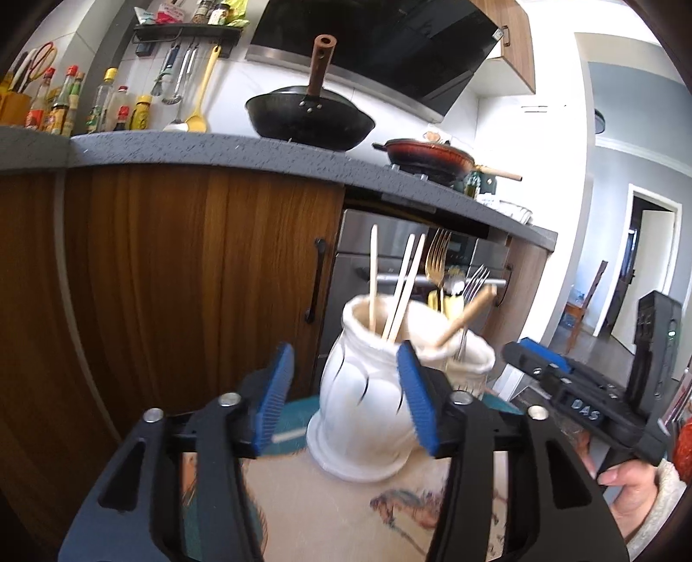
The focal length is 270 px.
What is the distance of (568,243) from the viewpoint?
0.820m

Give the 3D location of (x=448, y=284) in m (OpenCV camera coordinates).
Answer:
(0.115, 0.001, 0.274)

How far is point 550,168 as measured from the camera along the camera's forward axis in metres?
0.850

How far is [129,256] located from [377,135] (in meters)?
1.000

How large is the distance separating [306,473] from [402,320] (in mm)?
161

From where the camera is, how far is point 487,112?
1.103m

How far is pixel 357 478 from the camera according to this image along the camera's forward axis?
177mm

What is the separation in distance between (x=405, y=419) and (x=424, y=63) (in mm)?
1176

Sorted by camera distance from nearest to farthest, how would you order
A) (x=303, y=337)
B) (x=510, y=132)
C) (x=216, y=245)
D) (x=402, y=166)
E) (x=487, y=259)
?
(x=216, y=245), (x=303, y=337), (x=487, y=259), (x=402, y=166), (x=510, y=132)

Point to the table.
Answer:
(329, 515)

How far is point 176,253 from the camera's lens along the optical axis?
330 millimetres

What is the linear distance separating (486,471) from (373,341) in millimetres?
108

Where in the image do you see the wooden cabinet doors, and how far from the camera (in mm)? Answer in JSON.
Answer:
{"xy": [182, 277], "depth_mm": 345}

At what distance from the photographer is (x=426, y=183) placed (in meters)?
0.448

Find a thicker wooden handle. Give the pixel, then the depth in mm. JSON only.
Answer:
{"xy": [465, 318], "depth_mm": 128}

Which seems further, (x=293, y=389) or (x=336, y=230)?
(x=293, y=389)

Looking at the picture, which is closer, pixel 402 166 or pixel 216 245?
pixel 216 245

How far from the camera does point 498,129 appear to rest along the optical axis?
1067mm

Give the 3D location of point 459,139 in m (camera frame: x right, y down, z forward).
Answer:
(0.616, -0.764, 1.164)

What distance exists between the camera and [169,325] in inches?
14.12
